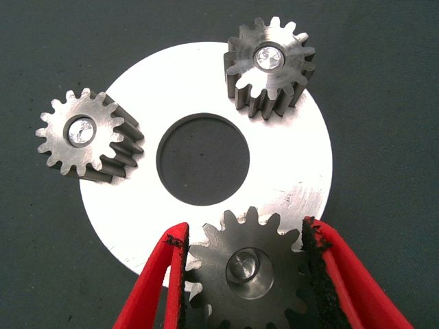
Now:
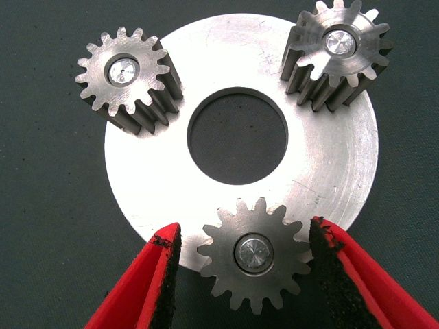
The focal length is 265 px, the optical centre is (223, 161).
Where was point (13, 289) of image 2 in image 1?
out of view
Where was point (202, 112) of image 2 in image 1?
[166, 143]
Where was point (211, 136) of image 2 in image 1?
[177, 165]
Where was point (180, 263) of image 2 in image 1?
hidden
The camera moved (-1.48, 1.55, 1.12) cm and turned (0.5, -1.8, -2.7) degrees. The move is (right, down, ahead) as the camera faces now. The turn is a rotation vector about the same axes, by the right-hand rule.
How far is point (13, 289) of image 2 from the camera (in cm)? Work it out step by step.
Match in image 1: out of view, so can't triangulate
Depth ≈ 12.7 cm
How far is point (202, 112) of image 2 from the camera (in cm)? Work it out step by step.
Match in image 1: (166, 143)
Lens distortion: small
Without the rotation = (166, 143) rotated by (-0.5, 1.8, 2.7) degrees = (176, 143)
Parallax in y = 143 - 112 = 31 px
Pixels from centre = 143 - 161 = -18 px
Depth = (focal length · move down - pixels from centre · move ahead) / parallax = (265 · 1.55 - (-18) · 1.12) / 31 = (410.75 - (-20.16)) / 31 = 430.91 / 31 = 13.9 cm
